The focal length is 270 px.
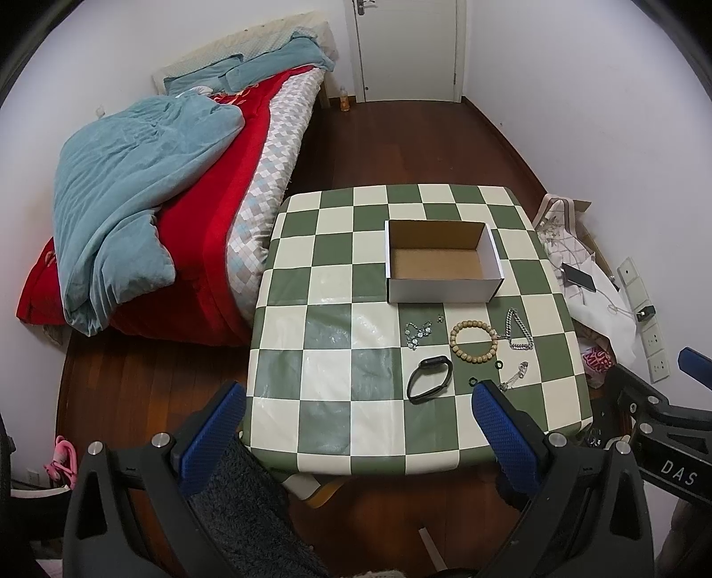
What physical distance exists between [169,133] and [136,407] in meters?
1.08

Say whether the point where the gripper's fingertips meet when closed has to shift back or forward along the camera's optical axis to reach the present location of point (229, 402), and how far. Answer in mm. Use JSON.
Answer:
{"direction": "back", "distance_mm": 38}

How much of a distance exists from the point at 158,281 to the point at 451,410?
59.5 cm

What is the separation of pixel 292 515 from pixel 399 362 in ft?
2.13

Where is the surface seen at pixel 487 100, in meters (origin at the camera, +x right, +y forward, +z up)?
(0.957, 1.443, 1.494)

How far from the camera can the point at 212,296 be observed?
549 millimetres

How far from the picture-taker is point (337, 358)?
0.41m

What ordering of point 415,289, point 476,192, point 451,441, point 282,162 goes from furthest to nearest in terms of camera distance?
point 282,162 → point 476,192 → point 415,289 → point 451,441

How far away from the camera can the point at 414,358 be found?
39.9 centimetres

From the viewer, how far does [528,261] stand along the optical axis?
46.5 centimetres

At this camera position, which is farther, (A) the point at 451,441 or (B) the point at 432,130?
(B) the point at 432,130

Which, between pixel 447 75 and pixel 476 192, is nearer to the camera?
pixel 476 192

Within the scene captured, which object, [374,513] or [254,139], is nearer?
[374,513]

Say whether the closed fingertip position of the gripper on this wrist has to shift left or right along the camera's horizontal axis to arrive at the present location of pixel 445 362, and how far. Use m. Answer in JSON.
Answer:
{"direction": "right", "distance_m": 0.123}

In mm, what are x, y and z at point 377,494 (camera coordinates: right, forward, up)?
(55, 642, -554)

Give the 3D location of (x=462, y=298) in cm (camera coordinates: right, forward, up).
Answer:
(16.9, 42.1, 0.6)

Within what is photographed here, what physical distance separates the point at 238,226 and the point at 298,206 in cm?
14.6

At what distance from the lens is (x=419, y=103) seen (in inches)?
73.91

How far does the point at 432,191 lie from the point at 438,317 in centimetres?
32.3

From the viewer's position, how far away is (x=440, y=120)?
65.93 inches

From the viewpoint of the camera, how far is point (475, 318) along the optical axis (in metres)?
0.42

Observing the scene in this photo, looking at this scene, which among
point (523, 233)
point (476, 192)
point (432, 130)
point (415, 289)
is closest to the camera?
point (415, 289)

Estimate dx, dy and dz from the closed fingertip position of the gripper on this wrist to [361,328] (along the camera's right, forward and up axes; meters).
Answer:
(0.005, 0.301, -0.008)

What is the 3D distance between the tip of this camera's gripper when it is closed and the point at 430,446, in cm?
28.0

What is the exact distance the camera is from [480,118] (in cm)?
165.0

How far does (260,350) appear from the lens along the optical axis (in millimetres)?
426

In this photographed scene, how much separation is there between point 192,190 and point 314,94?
3.303ft
